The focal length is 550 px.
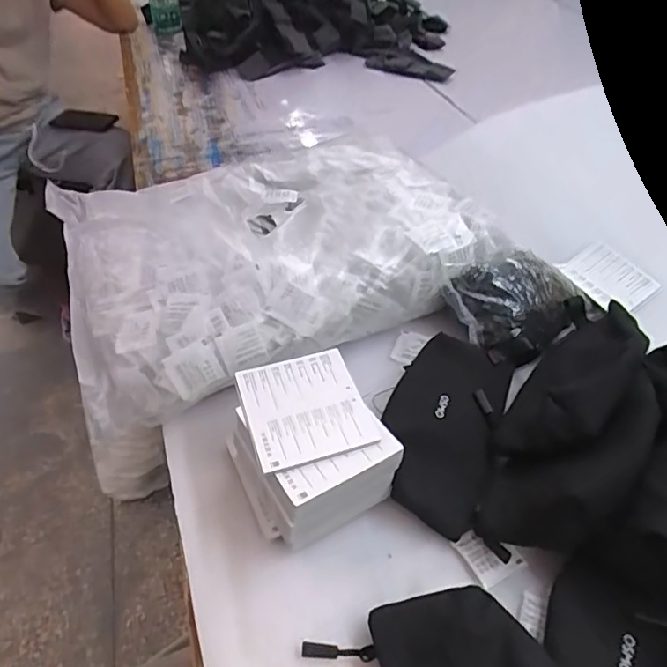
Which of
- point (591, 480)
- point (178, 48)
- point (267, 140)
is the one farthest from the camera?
point (178, 48)

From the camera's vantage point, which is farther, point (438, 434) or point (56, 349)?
point (56, 349)

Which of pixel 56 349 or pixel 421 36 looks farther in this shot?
pixel 56 349

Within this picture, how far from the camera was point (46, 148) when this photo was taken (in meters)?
1.396

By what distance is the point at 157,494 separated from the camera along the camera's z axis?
4.314ft

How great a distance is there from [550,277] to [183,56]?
1.176 m

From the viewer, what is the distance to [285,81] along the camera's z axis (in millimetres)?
1187

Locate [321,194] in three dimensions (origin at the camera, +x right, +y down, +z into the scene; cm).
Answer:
(-1.4, -16.0, 63.2)

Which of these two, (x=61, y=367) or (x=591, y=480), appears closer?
(x=591, y=480)

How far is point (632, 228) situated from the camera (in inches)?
34.89

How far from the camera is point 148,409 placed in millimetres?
485

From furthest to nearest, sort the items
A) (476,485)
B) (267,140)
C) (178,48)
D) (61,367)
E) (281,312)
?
(61,367)
(178,48)
(267,140)
(281,312)
(476,485)

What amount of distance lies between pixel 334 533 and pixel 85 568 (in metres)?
1.038

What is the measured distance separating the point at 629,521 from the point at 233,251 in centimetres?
38.7

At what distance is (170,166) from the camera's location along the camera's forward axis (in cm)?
89.2

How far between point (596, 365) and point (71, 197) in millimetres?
610

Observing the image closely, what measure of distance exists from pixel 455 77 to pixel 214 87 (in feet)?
1.684

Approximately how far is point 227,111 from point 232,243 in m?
0.616

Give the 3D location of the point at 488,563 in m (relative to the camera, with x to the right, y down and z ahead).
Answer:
(0.114, 0.169, 0.406)

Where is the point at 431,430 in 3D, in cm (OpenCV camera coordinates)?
(8.2, 8.1, 46.1)

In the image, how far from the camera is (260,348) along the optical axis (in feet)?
1.632

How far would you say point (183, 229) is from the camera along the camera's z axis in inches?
21.91

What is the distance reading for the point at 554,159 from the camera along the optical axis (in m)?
0.889
